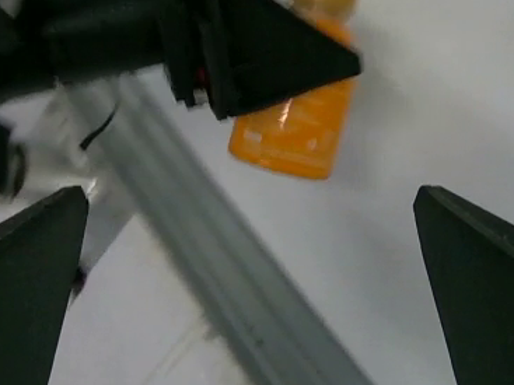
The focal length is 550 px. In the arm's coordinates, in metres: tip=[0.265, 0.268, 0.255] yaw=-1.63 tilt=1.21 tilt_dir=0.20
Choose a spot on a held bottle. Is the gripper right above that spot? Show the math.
Held bottle: at (299, 122)
Spot straight below the gripper: (485, 242)
Gap right in the picture ≈ -0.055 m
Gap up in the picture ≈ 0.058 m
Picture right, in the arm's axes = (cos(yaw), sin(yaw)) = (cos(-1.63), sin(-1.63)) = (-0.059, -0.998)
Picture up, in the arm's axes = (-sin(yaw), cos(yaw)) = (0.998, -0.059)
Move = gap right · picture right + gap up · picture up = -0.055 · (-0.059, -0.998) + 0.058 · (0.998, -0.059) = (0.061, 0.051) m
Target = tip + move = (0.265, 0.268) + (0.061, 0.051) = (0.326, 0.319) m
Length of the move = √(0.061² + 0.051²) = 0.080 m
Lined up (within 0.02 m)? 0.080 ≥ 0.02, so no
